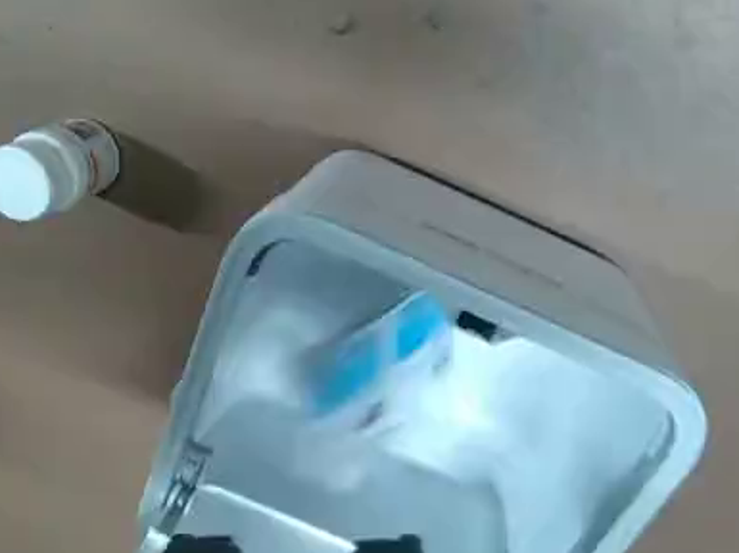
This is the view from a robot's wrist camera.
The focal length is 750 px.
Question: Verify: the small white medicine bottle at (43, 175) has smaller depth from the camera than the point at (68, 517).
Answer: yes

